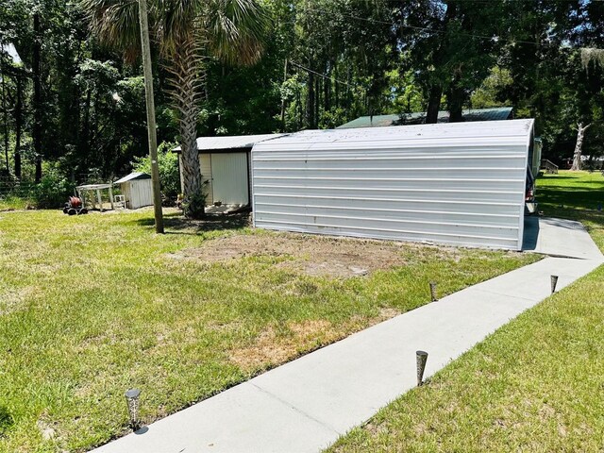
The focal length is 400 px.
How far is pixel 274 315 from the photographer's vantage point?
4.71 meters

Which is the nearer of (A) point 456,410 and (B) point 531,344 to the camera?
(A) point 456,410

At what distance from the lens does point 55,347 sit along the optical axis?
3.87m

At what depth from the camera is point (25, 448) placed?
2506 millimetres

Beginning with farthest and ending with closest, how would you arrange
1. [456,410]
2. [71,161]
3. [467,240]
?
1. [71,161]
2. [467,240]
3. [456,410]

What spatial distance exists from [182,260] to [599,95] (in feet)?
61.1

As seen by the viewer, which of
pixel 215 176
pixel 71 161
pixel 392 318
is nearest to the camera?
pixel 392 318

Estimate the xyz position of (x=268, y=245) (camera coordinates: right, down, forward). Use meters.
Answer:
(-0.72, 0.42, 8.70)

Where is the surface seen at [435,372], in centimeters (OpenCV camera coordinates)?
(113, 123, 342)

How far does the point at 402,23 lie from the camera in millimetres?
15234

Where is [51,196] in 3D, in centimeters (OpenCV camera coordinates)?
(-959, -114, 1545)

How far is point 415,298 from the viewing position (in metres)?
5.30

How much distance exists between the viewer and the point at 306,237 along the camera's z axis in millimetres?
9695

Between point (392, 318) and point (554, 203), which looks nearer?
point (392, 318)

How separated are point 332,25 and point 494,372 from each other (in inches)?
613

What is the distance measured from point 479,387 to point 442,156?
5.99 meters

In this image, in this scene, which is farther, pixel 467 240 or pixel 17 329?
pixel 467 240

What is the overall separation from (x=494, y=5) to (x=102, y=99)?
18.0m

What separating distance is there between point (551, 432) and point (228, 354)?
2.59 meters

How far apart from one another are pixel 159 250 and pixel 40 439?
5.71m

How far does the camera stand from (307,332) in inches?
168

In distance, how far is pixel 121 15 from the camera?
9602mm

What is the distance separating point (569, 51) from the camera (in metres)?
15.7
